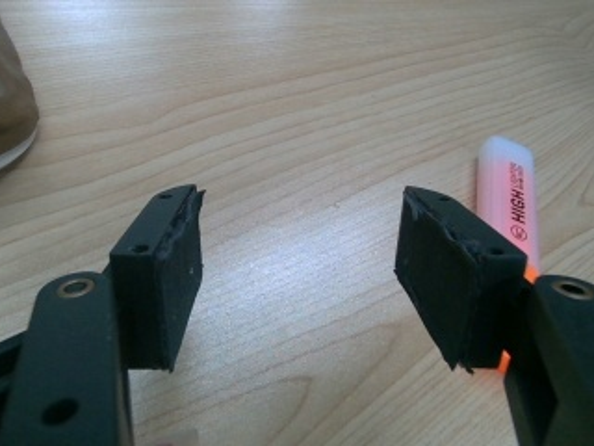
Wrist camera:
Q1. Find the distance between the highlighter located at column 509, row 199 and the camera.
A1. 18.0 cm

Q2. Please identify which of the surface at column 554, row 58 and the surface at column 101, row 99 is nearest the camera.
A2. The surface at column 101, row 99

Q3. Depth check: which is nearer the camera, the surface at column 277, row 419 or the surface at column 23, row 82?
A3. The surface at column 277, row 419

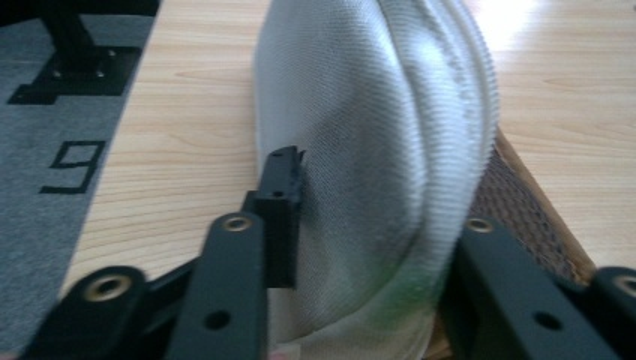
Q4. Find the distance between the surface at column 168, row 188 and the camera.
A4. 17.3 cm

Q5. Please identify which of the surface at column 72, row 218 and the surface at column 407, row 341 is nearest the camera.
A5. The surface at column 407, row 341

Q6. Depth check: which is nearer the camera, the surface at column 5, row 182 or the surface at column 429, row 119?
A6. The surface at column 429, row 119

